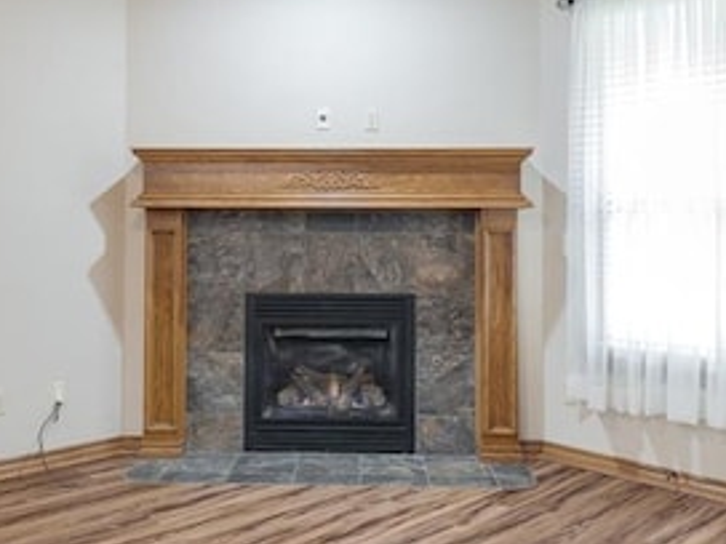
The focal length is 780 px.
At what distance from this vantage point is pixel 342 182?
13.0 feet

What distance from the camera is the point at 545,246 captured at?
4165mm

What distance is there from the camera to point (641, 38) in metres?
3.69

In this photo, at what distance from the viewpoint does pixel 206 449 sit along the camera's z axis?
4202 mm

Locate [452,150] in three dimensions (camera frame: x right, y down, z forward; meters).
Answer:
(0.45, -0.62, 3.93)

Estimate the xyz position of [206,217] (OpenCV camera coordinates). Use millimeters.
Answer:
(-847, -303, 4140)

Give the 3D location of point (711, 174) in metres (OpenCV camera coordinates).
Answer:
(1.54, -0.44, 3.52)

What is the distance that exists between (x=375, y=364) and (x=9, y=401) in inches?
74.1

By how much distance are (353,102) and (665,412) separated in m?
2.15

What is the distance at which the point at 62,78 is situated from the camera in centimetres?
385

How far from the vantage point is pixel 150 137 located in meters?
4.11

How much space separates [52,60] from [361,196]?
5.66 feet

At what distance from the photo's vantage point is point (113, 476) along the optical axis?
3832 mm

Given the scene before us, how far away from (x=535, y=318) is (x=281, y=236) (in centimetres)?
141

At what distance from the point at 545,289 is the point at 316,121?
4.94 ft

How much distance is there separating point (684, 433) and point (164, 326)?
260 centimetres

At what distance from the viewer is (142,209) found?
13.3 feet

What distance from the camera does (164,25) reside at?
4083mm
